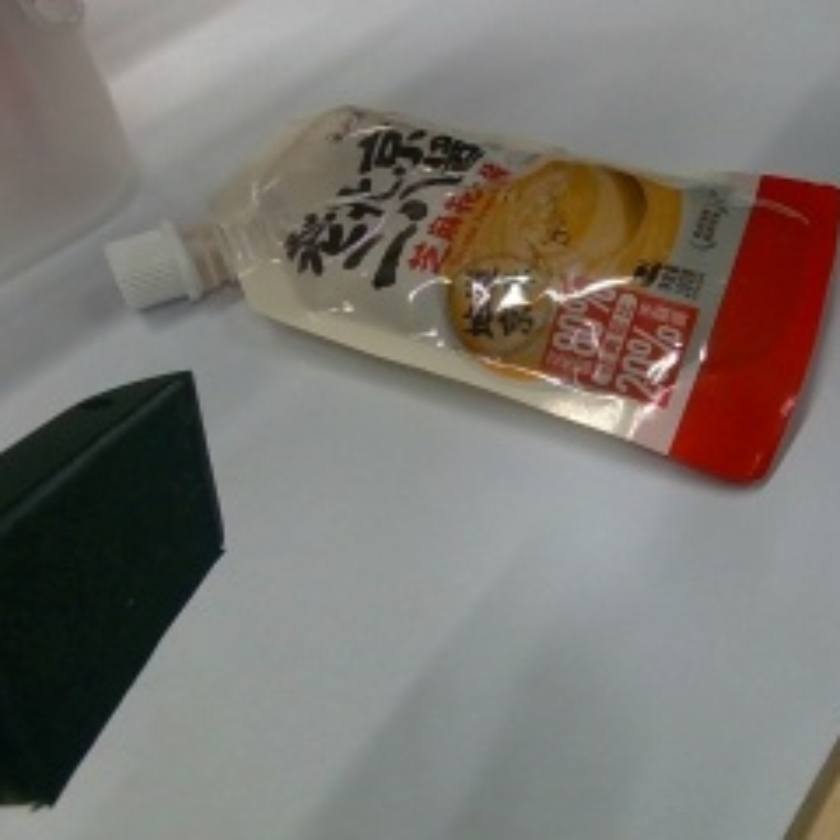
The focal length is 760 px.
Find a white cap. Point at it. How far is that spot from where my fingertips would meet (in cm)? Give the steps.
Where the fingertips would meet: at (603, 433), depth ≈ 11.2 cm
White cap: at (152, 264), depth ≈ 18.2 cm
Forward = object depth - fingertip depth = 18.2 - 11.2 = 7.0 cm
Right of the fingertips ≈ -10.2 cm
Down from the fingertips ≈ -4.0 cm
Straight-line distance = √(forward² + right² + down²) = √(7.0² + (-10.2)² + (-4.0)²) = 13.0 cm
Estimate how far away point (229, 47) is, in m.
0.264
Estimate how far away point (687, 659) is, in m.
0.142
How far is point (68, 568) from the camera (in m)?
0.066
